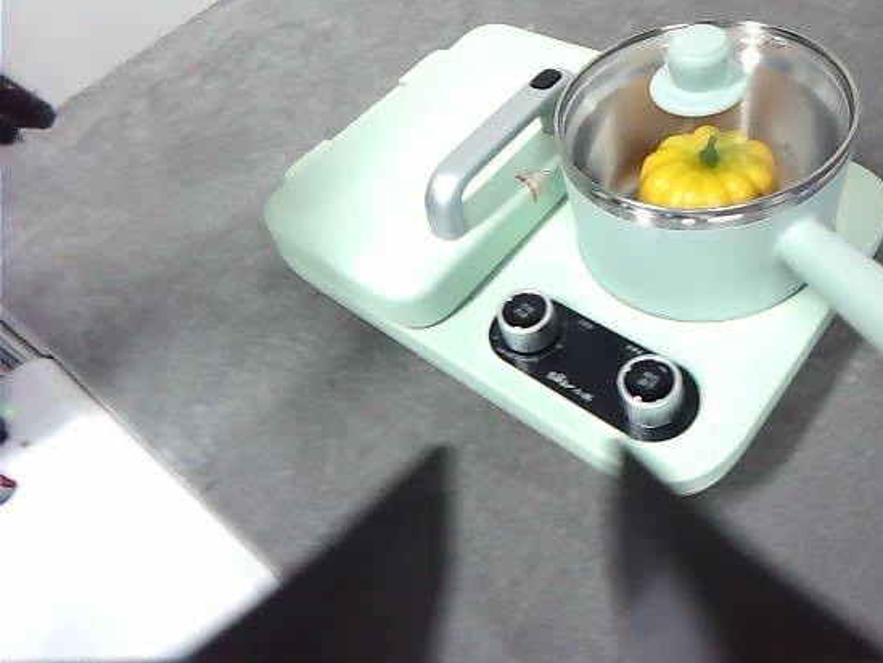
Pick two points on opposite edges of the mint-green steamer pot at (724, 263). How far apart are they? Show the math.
Actual size ≈ 17.0 cm
Edge pixels: (676, 319), (737, 23)
Apparent size = √((737 - 676)² + (319 - 23)²) = 302 px
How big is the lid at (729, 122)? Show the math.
Actual size ≈ 15.5 cm
Edge pixels: (557, 129), (858, 118)
Apparent size = √((858 - 557)² + (129 - 118)²) = 301 px
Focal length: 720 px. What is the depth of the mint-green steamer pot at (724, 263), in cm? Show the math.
Distance = focal length · actual size / apparent size = 720 · 17.0 / 302 = 40.5 cm
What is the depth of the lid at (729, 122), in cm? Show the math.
Distance = focal length · actual size / apparent size = 720 · 15.5 / 301 = 37.1 cm
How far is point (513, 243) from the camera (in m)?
0.465
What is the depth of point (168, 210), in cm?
65.4
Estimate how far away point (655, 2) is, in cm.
71.5
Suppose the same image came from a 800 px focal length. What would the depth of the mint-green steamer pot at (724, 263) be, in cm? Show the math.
Distance = focal length · actual size / apparent size = 800 · 17.0 / 302 = 45.0 cm
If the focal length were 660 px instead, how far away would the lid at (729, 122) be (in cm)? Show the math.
Distance = focal length · actual size / apparent size = 660 · 15.5 / 301 = 34.0 cm
